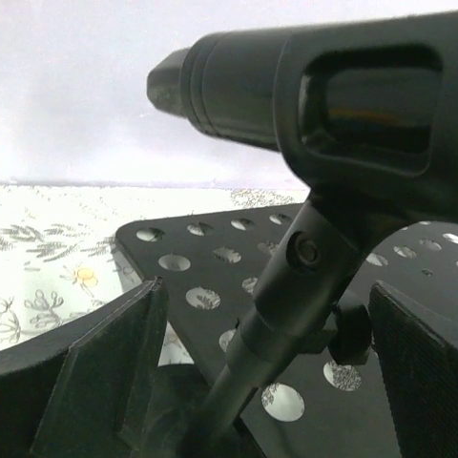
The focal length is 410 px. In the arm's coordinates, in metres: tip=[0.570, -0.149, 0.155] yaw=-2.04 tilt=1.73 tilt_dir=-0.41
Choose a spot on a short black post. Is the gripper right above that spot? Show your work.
Short black post: at (285, 314)
Spot straight below the gripper: (190, 421)
Error right in the picture ≈ 0.000 m
Error up in the picture ≈ -0.025 m (as if seen from straight overhead; perspective puts the point's pixel above the landing spot)
Picture right, in the arm's axes = (cos(yaw), sin(yaw)) = (cos(-2.04), sin(-2.04)) = (-0.452, -0.892)
Picture up, in the arm's axes = (-sin(yaw), cos(yaw)) = (0.892, -0.452)
Move = error right · picture right + error up · picture up = 0.000 · (-0.452, -0.892) + (-0.025) · (0.892, -0.452) = (-0.022, 0.011) m
Goal = tip + move = (0.570, -0.149) + (-0.022, 0.011) = (0.548, -0.138) m
Distance to move = √((-0.022)² + 0.011²) = 0.025 m
Lined up (within 0.02 m)? 0.025 ≥ 0.02, so no
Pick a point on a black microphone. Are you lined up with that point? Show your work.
Black microphone: at (398, 105)
Spot straight below the gripper: (190, 421)
Error right in the picture ≈ -0.004 m
Error up in the picture ≈ -0.028 m (as if seen from straight overhead; perspective puts the point's pixel above the landing spot)
Picture right, in the arm's axes = (cos(yaw), sin(yaw)) = (cos(-2.04), sin(-2.04)) = (-0.452, -0.892)
Picture up, in the arm's axes = (-sin(yaw), cos(yaw)) = (0.892, -0.452)
Move = error right · picture right + error up · picture up = -0.004 · (-0.452, -0.892) + (-0.028) · (0.892, -0.452) = (-0.023, 0.016) m
Goal = tip + move = (0.570, -0.149) + (-0.023, 0.016) = (0.547, -0.133) m
Distance to move = √((-0.023)² + 0.016²) = 0.028 m
Lined up (within 0.02 m)? 0.028 ≥ 0.02, so no
